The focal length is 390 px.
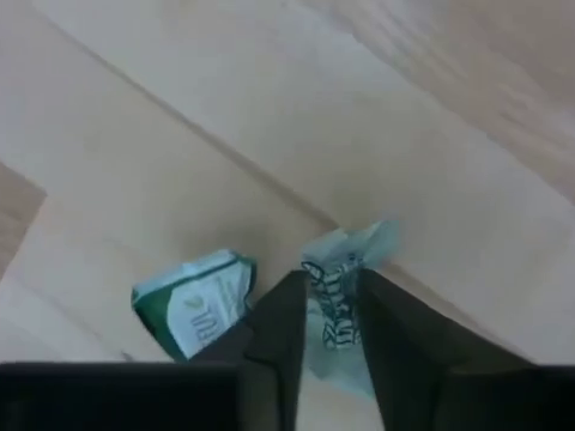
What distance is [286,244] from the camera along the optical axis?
0.381 ft

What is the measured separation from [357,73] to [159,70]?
5.5cm

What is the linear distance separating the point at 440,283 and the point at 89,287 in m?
0.109

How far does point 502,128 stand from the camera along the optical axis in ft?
0.342

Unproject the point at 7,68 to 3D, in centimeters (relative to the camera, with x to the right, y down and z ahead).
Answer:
(-8.1, -4.2, 11.3)

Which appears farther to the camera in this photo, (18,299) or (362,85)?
(18,299)

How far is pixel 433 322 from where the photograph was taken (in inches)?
2.86

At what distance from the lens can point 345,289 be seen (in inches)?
4.21

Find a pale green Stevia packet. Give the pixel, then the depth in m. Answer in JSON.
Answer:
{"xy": [332, 298], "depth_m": 0.107}

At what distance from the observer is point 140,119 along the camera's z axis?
0.370 ft

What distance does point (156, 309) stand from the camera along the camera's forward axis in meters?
0.105

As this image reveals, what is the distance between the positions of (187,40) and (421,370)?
0.099 metres

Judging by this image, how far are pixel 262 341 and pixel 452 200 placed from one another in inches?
2.83

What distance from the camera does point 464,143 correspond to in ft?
0.348

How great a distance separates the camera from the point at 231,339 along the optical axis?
0.066 m

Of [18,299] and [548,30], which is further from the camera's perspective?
[18,299]

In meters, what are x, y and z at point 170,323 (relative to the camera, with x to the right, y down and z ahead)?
(-0.032, 0.029, 0.106)
